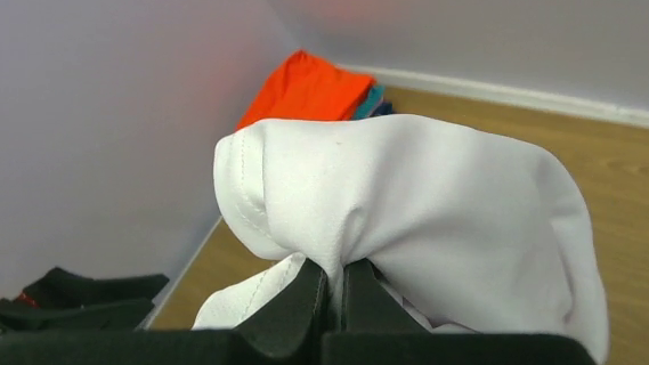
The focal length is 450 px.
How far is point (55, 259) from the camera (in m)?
0.740
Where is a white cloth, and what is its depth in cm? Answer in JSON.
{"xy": [471, 219], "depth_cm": 13.3}
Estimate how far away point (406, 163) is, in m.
0.133
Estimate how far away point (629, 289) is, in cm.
48.5
